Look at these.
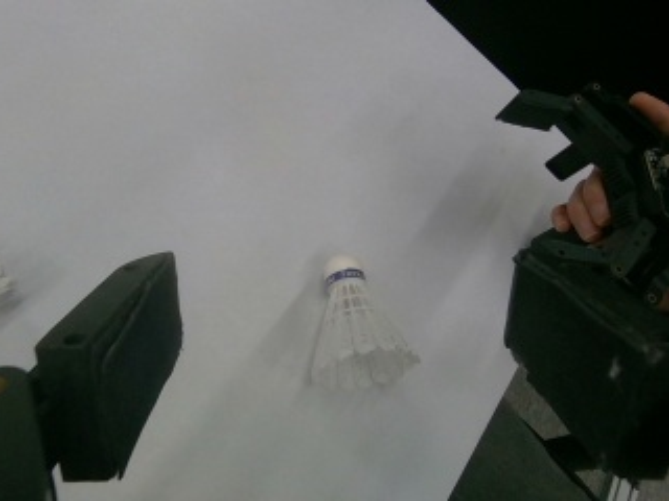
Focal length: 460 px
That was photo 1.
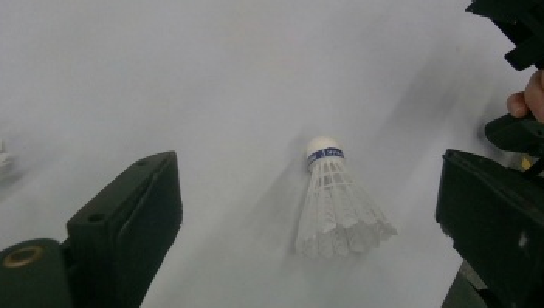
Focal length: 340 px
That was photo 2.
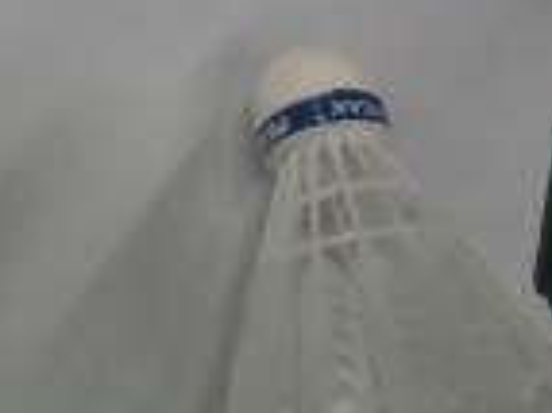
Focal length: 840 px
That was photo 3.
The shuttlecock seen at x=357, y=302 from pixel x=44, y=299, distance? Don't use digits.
Six centimetres
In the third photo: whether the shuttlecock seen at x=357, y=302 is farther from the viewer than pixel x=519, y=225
No
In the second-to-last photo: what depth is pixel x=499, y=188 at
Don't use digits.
Seven centimetres
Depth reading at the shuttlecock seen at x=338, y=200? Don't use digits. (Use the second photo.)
Twenty centimetres
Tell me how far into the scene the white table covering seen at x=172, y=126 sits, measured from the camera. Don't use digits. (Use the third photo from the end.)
Twenty-nine centimetres
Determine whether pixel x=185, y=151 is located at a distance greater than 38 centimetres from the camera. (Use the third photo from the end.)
No
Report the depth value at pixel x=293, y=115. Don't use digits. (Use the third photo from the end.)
Thirty-four centimetres
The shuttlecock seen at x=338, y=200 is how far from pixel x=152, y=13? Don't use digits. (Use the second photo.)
Nineteen centimetres
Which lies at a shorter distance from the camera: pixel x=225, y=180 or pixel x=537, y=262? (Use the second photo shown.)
Pixel x=537, y=262
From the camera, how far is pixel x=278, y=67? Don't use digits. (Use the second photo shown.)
Twenty-seven centimetres
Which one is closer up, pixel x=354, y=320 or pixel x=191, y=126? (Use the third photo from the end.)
Pixel x=354, y=320
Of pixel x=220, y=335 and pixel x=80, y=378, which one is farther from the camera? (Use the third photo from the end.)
Pixel x=220, y=335
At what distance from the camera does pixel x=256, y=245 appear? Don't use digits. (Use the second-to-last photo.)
Twenty-two centimetres
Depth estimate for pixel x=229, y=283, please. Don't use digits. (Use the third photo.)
Seventeen centimetres
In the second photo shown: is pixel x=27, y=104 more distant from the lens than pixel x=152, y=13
No
